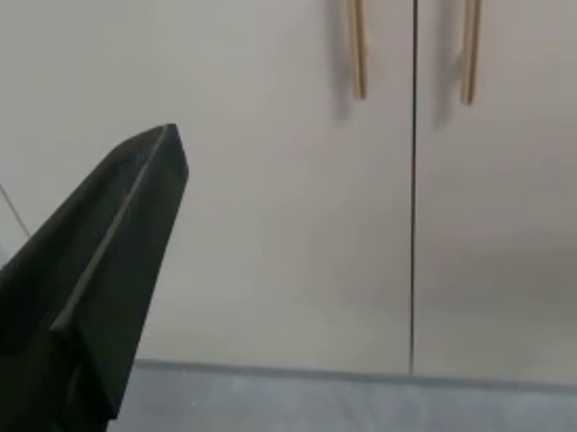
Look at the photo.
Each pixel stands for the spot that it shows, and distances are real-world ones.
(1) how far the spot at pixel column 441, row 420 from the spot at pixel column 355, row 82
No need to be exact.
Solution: Approx. 52 cm
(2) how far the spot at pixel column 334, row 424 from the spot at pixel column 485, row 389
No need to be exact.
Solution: Approx. 20 cm
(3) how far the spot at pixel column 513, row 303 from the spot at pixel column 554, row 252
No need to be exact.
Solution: Approx. 8 cm
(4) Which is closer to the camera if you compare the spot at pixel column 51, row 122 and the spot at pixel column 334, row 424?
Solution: The spot at pixel column 51, row 122
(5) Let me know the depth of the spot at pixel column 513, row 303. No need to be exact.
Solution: Approx. 66 cm
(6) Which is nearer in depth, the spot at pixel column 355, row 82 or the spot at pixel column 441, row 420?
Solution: The spot at pixel column 355, row 82
